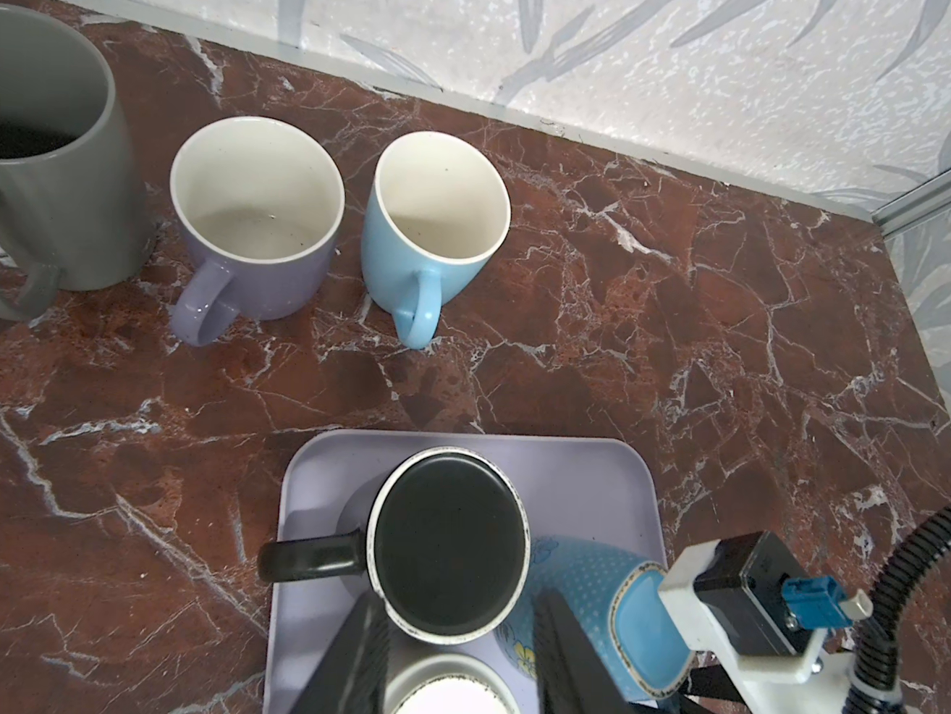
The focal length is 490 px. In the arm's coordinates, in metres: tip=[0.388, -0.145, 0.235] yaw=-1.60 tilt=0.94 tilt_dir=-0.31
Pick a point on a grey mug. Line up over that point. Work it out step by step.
Grey mug: pixel (17, 134)
Going straight down, the gripper lands at: (320, 593)
Error right in the image ≈ -0.183 m
Error up in the image ≈ 0.208 m
Image right, in the arm's axes = (cos(yaw), sin(yaw)) = (cos(-1.60), sin(-1.60)) = (-0.029, -1.000)
Image up, in the arm's axes = (-sin(yaw), cos(yaw)) = (1.000, -0.029)
Move = error right × image right + error up × image up = -0.183 × (-0.029, -1.000) + 0.208 × (1.000, -0.029) = (0.213, 0.177) m
Target = tip + move = (0.388, -0.145) + (0.213, 0.177) = (0.601, 0.032) m
Distance to move = √(0.213² + 0.177²) = 0.277 m
Lined up before moving (within 0.02 m)? 0.277 ≥ 0.02, so no
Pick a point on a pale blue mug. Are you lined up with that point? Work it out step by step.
Pale blue mug: pixel (429, 224)
Going straight down, the gripper lands at: (320, 593)
Error right in the image ≈ 0.045 m
Error up in the image ≈ 0.216 m
Image right, in the arm's axes = (cos(yaw), sin(yaw)) = (cos(-1.60), sin(-1.60)) = (-0.029, -1.000)
Image up, in the arm's axes = (-sin(yaw), cos(yaw)) = (1.000, -0.029)
Move = error right × image right + error up × image up = 0.045 × (-0.029, -1.000) + 0.216 × (1.000, -0.029) = (0.215, -0.051) m
Target = tip + move = (0.388, -0.145) + (0.215, -0.051) = (0.603, -0.196) m
Distance to move = √(0.215² + (-0.051)²) = 0.221 m
Lined up (within 0.02 m)? 0.221 ≥ 0.02, so no
